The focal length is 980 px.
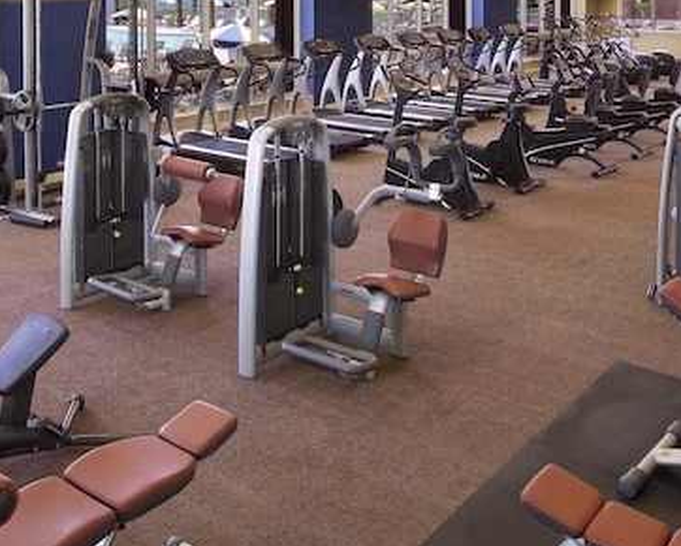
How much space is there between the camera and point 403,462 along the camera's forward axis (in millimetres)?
3463

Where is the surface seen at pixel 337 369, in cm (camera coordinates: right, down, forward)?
(-1, 40, 413)

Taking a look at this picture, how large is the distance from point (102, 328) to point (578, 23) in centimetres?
1306

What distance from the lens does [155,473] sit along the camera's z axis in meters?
2.55

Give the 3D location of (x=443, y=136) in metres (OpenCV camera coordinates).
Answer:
(0.52, -0.69, 4.95)

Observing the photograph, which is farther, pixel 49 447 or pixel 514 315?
pixel 514 315

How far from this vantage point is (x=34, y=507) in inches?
94.7

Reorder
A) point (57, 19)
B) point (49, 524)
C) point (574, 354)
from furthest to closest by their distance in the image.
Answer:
1. point (57, 19)
2. point (574, 354)
3. point (49, 524)

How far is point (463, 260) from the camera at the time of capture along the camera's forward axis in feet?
19.4

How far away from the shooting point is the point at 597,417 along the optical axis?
3.77 metres

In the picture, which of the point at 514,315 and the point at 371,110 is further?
the point at 371,110

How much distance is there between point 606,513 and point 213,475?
146 centimetres

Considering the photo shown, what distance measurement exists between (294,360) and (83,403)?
3.06 ft

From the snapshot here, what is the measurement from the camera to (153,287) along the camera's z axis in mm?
5193

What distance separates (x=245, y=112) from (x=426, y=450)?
21.2 ft

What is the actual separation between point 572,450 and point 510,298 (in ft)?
5.85

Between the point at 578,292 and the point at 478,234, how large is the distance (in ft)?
4.33

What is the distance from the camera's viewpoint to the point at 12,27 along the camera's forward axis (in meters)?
7.66

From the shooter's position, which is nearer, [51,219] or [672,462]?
[672,462]

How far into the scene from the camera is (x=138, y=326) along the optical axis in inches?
188

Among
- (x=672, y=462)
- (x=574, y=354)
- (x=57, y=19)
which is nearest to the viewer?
(x=672, y=462)

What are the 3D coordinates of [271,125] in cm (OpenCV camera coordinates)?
(-28, -61, 404)

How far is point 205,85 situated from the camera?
8.78 metres
